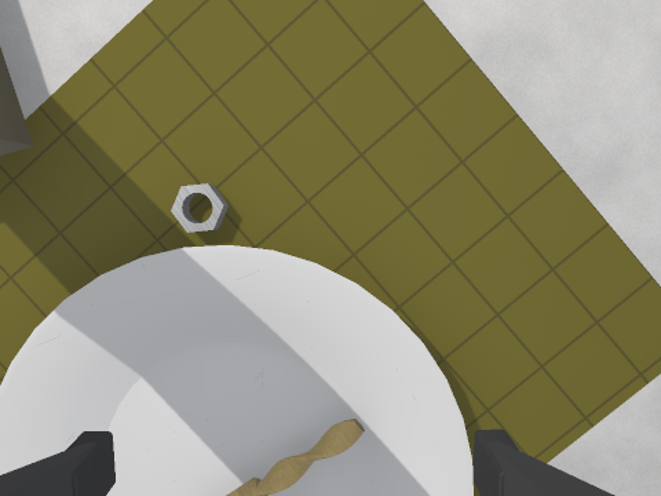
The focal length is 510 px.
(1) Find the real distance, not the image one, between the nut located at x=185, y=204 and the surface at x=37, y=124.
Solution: 7.4 cm
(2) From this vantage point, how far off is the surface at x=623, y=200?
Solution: 21.8 cm
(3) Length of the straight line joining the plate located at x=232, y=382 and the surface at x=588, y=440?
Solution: 16.0 cm
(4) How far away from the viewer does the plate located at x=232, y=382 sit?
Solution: 22.1 cm
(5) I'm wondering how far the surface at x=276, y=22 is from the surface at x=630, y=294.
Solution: 19.1 cm
